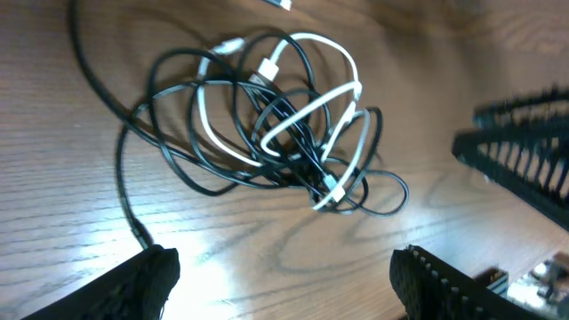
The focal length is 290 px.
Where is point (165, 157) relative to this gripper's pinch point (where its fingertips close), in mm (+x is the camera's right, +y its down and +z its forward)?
(-89, -36, 120)

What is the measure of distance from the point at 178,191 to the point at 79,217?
0.065m

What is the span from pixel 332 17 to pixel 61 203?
268 mm

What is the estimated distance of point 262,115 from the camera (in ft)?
0.798

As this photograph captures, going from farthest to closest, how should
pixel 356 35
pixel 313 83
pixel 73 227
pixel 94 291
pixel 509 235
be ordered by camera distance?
pixel 509 235, pixel 356 35, pixel 313 83, pixel 73 227, pixel 94 291

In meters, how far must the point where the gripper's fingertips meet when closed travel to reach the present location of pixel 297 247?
0.203

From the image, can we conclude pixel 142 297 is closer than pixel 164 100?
Yes

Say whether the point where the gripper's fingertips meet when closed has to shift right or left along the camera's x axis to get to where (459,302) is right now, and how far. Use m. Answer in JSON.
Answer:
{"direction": "right", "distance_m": 0.041}

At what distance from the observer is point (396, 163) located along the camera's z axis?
1.149 ft

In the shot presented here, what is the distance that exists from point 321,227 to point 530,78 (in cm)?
48.6

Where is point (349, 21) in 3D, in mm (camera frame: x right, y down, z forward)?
(63, -138, 287)

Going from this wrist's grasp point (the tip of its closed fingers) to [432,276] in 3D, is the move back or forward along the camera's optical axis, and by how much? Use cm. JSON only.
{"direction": "back", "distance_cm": 1.7}

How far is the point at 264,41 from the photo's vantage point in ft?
0.801

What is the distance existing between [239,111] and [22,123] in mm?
140

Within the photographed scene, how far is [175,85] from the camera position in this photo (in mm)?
211

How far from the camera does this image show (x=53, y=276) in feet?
0.626

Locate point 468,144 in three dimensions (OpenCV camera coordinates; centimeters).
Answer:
(10.2, -0.9, 16.2)

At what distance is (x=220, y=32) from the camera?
224mm

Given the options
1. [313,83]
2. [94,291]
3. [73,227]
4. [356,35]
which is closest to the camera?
[94,291]

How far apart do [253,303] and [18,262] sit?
0.594 feet

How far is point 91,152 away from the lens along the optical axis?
0.192 metres

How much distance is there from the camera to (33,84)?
0.173m

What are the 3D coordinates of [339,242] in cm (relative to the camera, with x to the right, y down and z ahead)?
(5.8, 9.0, 31.9)

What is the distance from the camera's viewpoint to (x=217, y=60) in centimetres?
22.1

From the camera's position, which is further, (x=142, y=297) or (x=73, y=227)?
(x=73, y=227)

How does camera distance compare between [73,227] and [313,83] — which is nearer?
[73,227]

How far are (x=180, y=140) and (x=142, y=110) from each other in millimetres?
34
